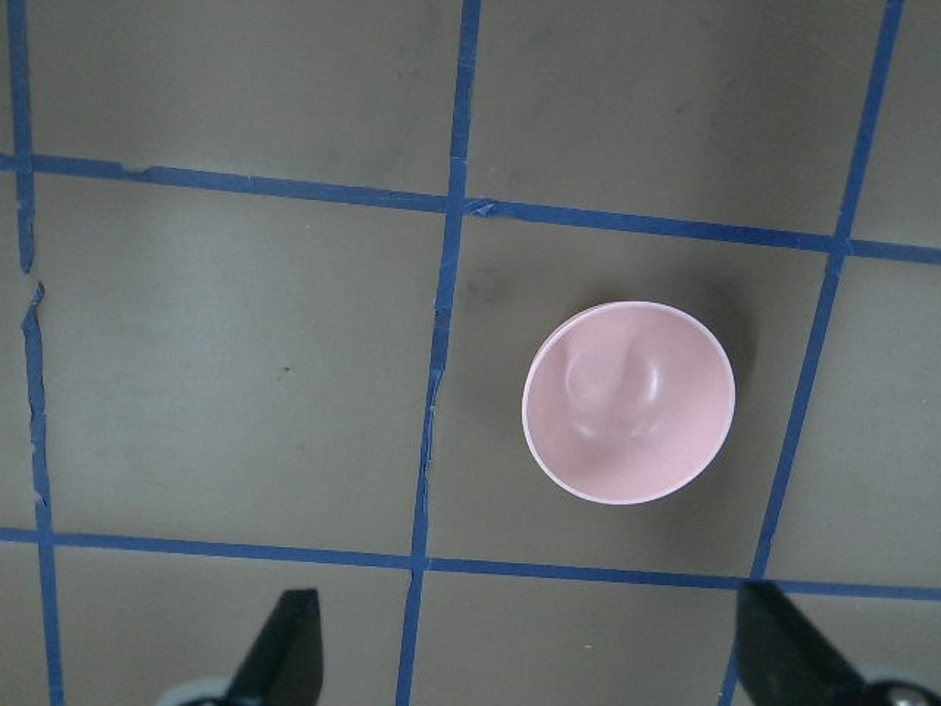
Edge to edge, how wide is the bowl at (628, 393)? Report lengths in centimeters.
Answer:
The width across the bowl at (628, 393) works out to 11.8 centimeters.
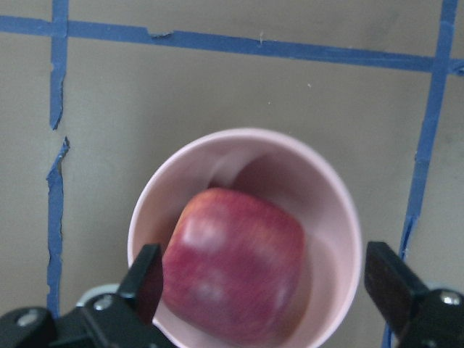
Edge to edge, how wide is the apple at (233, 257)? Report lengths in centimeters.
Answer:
The width across the apple at (233, 257) works out to 7.0 centimeters.
